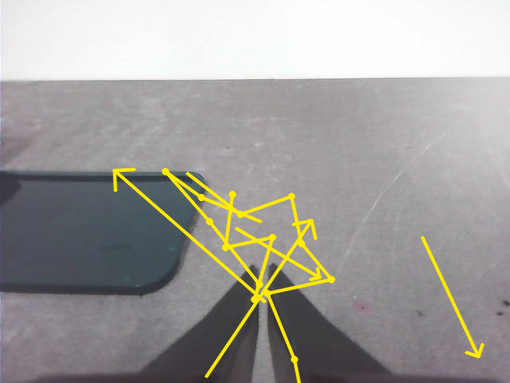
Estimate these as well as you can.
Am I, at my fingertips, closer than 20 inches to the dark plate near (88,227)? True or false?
true

